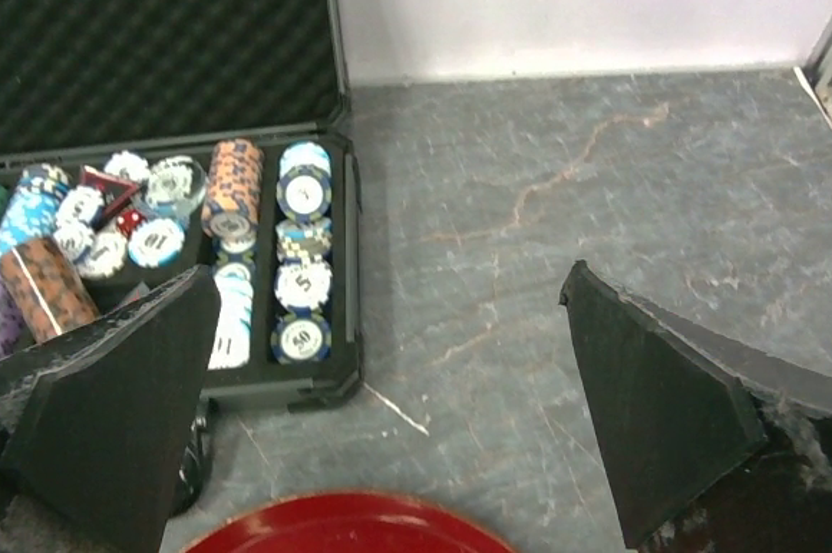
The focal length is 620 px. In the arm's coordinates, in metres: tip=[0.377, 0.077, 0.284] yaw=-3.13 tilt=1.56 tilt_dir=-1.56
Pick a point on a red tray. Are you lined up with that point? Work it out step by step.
Red tray: pixel (343, 520)
Where the gripper would land, going straight down: (433, 520)
Gap right in the picture ≈ -0.053 m
Gap up in the picture ≈ 0.004 m
Picture right, in the arm's axes = (cos(yaw), sin(yaw)) = (cos(-3.13), sin(-3.13)) = (-1.000, -0.012)
Picture up, in the arm's axes = (-sin(yaw), cos(yaw)) = (0.012, -1.000)
Move = gap right * picture right + gap up * picture up = -0.053 * (-1.000, -0.012) + 0.004 * (0.012, -1.000) = (0.053, -0.003) m
New position = tip + move = (0.377, 0.077) + (0.053, -0.003) = (0.430, 0.074) m
Distance to move = sqrt(0.053^2 + (-0.003)^2) = 0.053 m
Lined up (within 0.02 m)? 0.053 >= 0.02, so no
